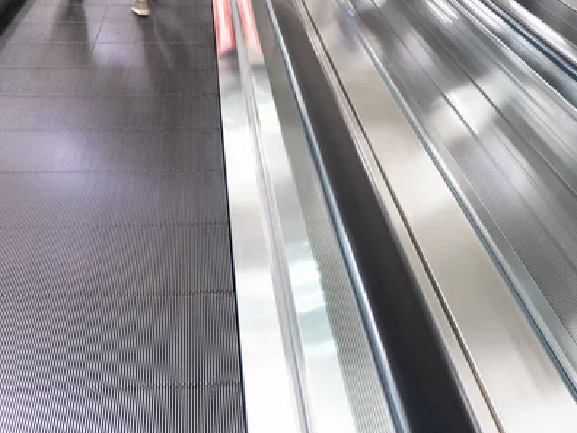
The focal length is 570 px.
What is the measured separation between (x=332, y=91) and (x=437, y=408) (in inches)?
71.7

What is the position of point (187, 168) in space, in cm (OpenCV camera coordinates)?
(-49, -23, 272)

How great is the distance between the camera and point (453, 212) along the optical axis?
2.35m

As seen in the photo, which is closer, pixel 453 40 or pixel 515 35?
pixel 515 35

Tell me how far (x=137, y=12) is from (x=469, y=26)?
2.46 metres

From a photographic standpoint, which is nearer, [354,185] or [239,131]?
[354,185]

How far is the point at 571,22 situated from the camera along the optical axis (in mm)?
4372

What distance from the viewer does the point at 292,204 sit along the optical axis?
2229mm

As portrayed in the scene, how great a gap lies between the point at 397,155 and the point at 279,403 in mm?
1408

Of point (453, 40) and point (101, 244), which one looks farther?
point (453, 40)

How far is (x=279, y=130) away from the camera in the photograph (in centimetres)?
263

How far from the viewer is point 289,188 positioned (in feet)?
7.55

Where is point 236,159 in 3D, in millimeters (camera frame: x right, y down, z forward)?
(-252, -276, 2731)

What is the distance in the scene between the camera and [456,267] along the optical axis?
82.3 inches

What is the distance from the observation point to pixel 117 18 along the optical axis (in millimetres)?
4222

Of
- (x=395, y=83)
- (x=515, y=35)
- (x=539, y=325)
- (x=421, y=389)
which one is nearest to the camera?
(x=421, y=389)

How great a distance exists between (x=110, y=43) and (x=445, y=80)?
227 centimetres

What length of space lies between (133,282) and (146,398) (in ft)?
1.66

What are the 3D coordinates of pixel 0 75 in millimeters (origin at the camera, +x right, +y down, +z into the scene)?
(-1791, -879, 3373)

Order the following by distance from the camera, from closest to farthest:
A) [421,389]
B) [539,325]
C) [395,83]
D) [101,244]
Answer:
[421,389], [539,325], [101,244], [395,83]

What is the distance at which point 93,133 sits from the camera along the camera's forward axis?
2916 mm

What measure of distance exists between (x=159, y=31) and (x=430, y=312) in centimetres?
307

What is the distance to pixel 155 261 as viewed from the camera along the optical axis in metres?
2.21
